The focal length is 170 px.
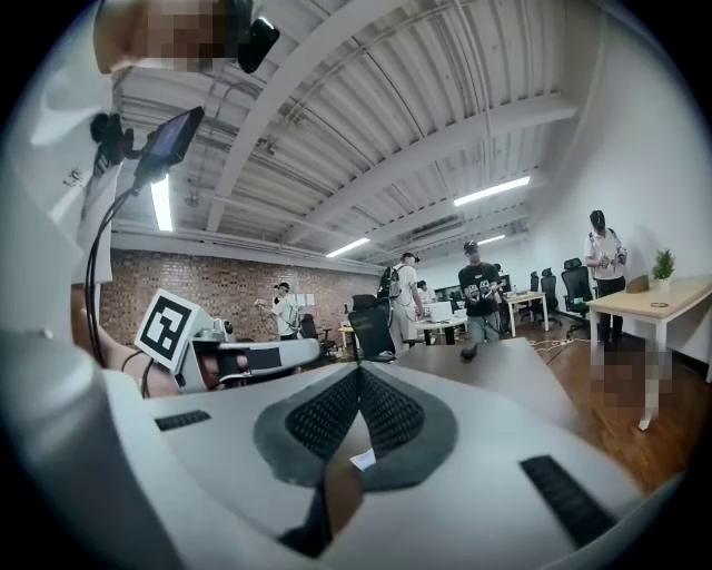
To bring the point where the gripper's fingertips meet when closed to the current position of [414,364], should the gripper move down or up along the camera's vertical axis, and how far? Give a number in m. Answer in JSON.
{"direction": "down", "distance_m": 0.418}

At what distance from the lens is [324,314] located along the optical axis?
4632 mm

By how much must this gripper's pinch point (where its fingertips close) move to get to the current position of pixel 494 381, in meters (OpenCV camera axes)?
(0.526, 0.331, 0.366)

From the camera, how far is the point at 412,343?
161.1cm

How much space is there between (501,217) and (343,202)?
13.697 feet

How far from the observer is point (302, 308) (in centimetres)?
414.2

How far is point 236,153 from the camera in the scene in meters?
1.184

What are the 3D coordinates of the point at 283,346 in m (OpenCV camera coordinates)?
(-0.075, 0.068, 0.155)

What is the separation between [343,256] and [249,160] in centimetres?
367.0

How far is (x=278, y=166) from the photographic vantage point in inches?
74.01

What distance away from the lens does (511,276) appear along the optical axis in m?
4.010

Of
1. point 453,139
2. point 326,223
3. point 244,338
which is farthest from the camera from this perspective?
point 326,223

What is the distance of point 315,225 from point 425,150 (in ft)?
7.021

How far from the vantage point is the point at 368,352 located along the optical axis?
57.68 inches

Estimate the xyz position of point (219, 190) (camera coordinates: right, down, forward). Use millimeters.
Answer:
(-1680, -1086, 1575)

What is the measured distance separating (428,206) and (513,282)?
3.643 m

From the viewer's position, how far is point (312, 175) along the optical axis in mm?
2172

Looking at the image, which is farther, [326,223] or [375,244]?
[375,244]

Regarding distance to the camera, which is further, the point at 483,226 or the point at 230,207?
the point at 483,226

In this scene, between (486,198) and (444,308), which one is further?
(486,198)

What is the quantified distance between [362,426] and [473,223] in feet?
17.089

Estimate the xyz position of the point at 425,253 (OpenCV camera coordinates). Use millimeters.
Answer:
(2507, -971, 5884)

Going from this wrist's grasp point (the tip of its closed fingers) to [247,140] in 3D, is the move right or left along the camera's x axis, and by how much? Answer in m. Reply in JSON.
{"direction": "left", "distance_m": 0.987}

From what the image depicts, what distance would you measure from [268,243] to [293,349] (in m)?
3.595

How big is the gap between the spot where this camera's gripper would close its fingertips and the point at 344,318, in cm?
524.7

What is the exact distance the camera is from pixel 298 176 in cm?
214.5

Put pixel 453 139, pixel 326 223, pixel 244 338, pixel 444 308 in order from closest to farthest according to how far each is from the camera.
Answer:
pixel 453 139
pixel 444 308
pixel 244 338
pixel 326 223
